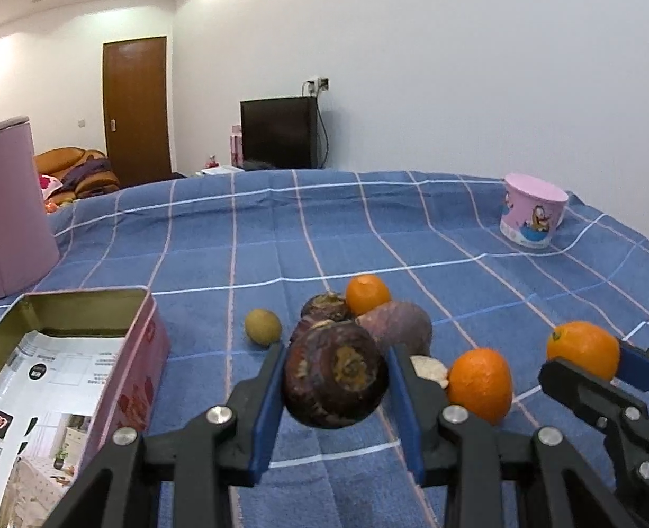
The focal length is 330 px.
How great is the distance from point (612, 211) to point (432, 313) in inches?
38.23

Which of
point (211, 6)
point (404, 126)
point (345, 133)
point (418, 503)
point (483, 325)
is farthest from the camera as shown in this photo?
point (211, 6)

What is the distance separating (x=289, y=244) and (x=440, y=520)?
1.062ft

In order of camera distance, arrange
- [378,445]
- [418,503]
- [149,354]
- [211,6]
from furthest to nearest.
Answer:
[211,6]
[149,354]
[378,445]
[418,503]

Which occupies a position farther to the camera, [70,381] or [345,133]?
[345,133]

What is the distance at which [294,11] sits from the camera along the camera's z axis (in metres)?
1.549

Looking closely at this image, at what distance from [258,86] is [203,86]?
1189 mm

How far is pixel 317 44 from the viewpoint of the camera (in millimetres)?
1513

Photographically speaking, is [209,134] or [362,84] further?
[209,134]

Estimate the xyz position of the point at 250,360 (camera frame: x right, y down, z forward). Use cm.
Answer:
(-5.2, 6.6, 21.2)

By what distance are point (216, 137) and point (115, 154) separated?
69.87 inches

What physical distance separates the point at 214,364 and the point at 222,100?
9.535 ft

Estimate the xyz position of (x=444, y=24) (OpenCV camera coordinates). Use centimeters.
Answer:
(46.2, -95.5, 96.0)

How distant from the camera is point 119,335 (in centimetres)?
22.1

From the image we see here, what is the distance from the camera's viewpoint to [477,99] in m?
0.996

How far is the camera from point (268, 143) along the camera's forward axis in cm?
189.1

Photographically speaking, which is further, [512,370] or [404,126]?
[404,126]

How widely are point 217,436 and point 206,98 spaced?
340.4 cm

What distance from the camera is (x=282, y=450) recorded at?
0.151 m

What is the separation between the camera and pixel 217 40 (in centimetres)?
234.0

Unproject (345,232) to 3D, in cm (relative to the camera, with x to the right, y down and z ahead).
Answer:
(2.7, -4.0, 41.3)

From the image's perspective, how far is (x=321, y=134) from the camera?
5.541 feet

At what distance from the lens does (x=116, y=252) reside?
360 mm
